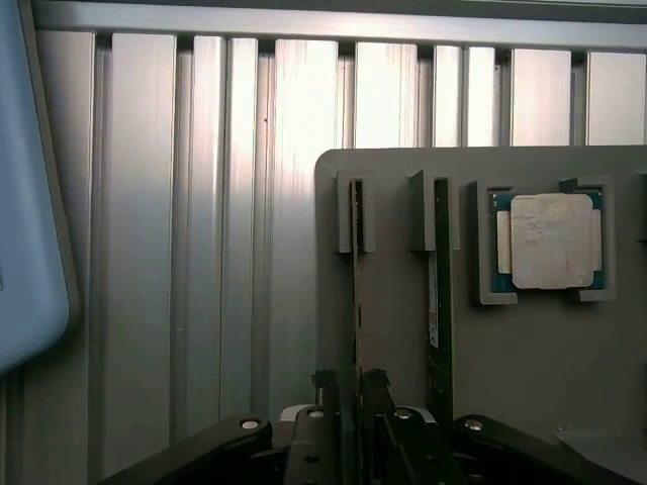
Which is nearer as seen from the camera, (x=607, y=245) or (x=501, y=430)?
(x=501, y=430)

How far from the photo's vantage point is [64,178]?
0.191m

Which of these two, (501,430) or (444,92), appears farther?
(444,92)

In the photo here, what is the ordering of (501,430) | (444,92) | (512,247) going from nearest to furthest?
(501,430) → (512,247) → (444,92)

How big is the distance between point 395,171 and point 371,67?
55 mm

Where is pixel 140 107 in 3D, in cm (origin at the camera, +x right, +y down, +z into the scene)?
(-8.9, -6.9, 19.3)

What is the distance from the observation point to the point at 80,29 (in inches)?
7.64

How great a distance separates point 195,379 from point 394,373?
97 mm

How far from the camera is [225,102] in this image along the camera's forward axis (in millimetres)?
197

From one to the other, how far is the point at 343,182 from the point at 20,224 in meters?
0.132

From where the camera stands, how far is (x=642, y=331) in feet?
0.638

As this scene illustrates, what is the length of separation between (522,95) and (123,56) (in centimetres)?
19.9

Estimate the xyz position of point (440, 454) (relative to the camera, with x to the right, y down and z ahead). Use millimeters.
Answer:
(25, 44, 84)

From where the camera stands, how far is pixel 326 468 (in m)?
0.080

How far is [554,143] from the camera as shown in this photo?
0.200m

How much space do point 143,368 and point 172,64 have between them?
149 millimetres

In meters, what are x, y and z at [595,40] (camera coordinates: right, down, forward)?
(0.141, -0.106, 0.203)

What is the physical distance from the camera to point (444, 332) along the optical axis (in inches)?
6.67

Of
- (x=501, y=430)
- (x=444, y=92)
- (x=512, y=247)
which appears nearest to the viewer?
(x=501, y=430)

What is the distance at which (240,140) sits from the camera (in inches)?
7.71

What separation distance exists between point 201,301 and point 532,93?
19.6cm

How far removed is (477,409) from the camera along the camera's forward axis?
19.2 cm
